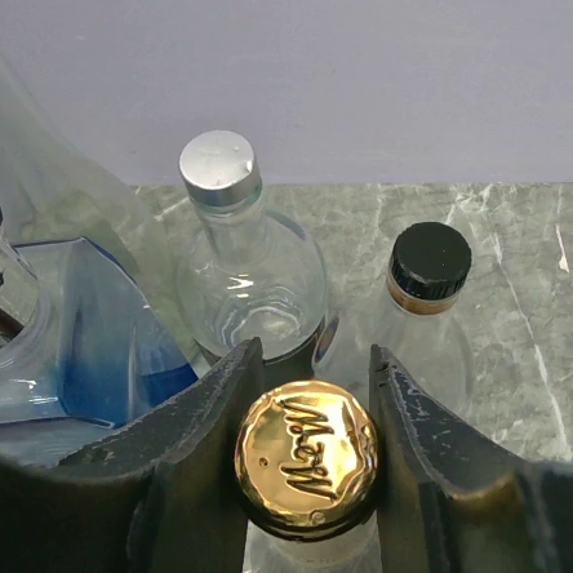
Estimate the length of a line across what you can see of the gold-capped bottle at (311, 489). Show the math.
Real size: about 2.4 cm
Endpoints: (243, 491), (374, 488)
Apparent size = sqrt((374 - 243)^2 + (491 - 488)^2) = 131 px
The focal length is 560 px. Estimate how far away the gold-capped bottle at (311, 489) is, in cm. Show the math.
Depth = focal length * real size / apparent size = 560 * 2.4 / 131 = 10.3 cm
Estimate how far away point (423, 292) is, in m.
0.20
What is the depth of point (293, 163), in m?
0.51
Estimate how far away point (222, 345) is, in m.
0.32
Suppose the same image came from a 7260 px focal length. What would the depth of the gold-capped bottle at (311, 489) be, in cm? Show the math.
Depth = focal length * real size / apparent size = 7260 * 2.4 / 131 = 133.0 cm
